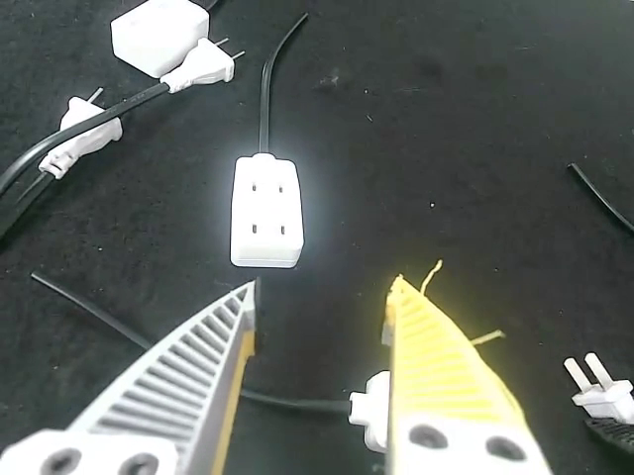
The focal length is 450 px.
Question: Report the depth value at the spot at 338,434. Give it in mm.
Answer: about 179 mm

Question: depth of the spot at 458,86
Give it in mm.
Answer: about 315 mm

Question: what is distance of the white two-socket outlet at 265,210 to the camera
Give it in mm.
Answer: about 195 mm

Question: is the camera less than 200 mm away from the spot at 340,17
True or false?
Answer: false

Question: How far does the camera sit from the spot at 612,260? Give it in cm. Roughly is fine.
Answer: about 26 cm

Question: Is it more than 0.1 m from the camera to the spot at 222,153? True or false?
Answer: true

